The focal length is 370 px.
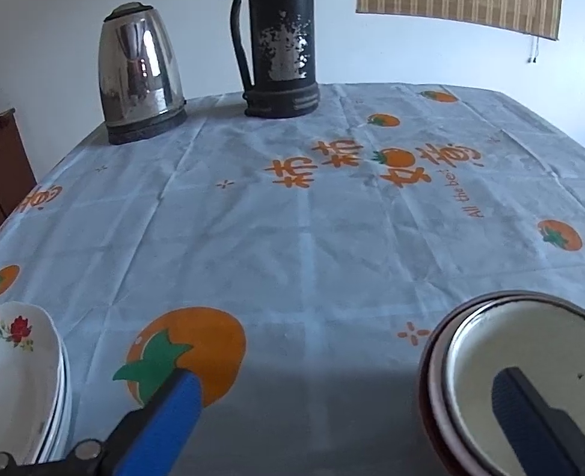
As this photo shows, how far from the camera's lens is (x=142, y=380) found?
0.721 ft

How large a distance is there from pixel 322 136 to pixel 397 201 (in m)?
0.198

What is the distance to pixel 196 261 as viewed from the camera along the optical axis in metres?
0.313

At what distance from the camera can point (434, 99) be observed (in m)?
0.676

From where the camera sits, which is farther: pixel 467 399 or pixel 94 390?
pixel 94 390

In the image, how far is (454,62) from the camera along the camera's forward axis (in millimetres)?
1679

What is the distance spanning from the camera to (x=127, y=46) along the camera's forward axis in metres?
0.513

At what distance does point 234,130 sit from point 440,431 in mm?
535

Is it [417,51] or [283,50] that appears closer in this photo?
[283,50]

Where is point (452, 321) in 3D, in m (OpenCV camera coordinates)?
(0.074, 0.039, 0.156)

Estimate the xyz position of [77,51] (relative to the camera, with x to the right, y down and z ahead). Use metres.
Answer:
(-1.264, -1.073, 1.645)

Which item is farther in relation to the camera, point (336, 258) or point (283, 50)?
point (283, 50)

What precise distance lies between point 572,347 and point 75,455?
0.211 metres

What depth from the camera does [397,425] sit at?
7.12 inches

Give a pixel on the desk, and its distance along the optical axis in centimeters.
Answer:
[356, 230], 33.0 centimeters

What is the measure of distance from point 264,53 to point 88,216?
36.2 cm

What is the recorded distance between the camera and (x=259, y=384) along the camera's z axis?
213mm

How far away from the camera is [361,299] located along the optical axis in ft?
0.860
